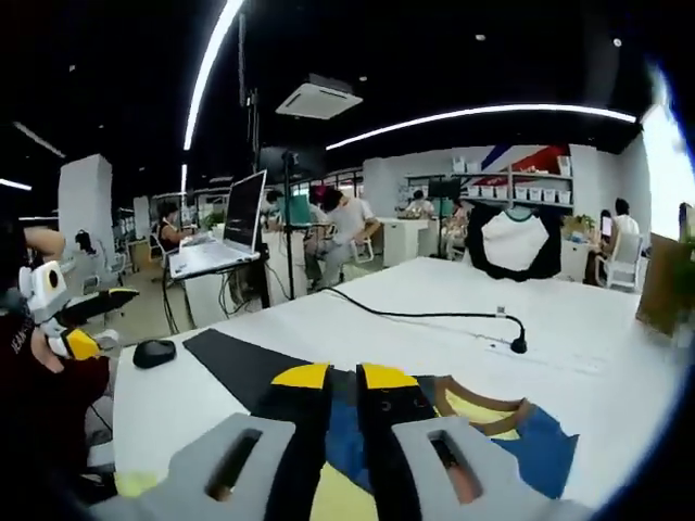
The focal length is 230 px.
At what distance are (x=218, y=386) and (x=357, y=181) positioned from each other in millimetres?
6690

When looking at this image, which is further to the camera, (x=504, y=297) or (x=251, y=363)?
(x=504, y=297)

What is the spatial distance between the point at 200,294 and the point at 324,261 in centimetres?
129.2

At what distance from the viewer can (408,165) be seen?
5489 millimetres

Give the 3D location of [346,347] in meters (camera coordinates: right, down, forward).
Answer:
(0.003, 0.157, 0.387)

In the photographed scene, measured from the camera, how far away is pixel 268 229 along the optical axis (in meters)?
2.487

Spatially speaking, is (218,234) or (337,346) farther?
(218,234)

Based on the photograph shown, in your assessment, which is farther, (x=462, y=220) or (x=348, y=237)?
(x=462, y=220)

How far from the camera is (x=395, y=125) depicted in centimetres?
369.4

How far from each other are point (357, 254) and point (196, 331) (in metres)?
1.993

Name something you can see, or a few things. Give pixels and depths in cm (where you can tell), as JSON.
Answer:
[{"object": "black mouse", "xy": [155, 352]}, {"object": "dark-and-white shirt", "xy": [514, 240], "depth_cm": 79.7}]

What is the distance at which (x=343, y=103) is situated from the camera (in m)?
2.669

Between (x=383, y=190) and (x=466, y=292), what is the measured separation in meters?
5.915

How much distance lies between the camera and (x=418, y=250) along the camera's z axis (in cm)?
374.4

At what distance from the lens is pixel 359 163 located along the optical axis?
628.5cm

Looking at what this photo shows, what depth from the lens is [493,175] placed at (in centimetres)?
393.1

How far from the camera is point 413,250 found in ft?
11.683

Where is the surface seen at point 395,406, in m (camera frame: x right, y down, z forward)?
(0.018, 0.053, 0.069)
